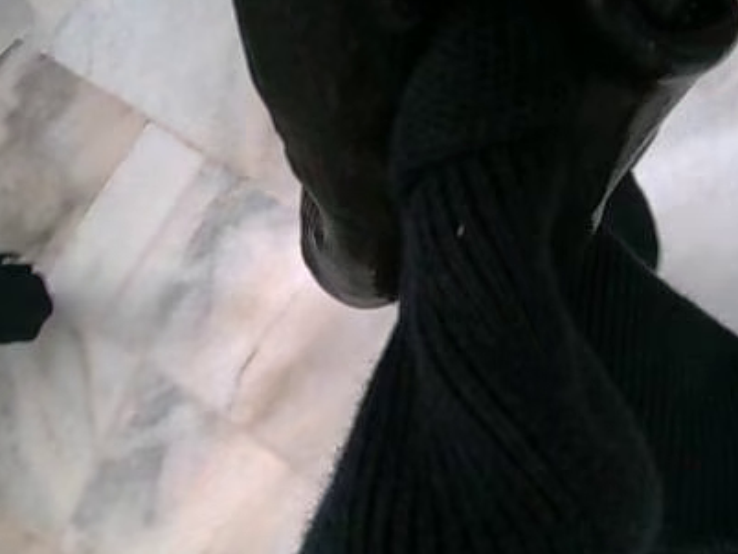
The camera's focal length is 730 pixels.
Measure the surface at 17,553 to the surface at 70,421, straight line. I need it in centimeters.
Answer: 21.5 cm
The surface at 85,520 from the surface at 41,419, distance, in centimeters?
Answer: 15.7 cm
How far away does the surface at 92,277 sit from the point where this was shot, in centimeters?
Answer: 102.3 cm
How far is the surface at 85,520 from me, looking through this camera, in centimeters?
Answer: 99.5 cm
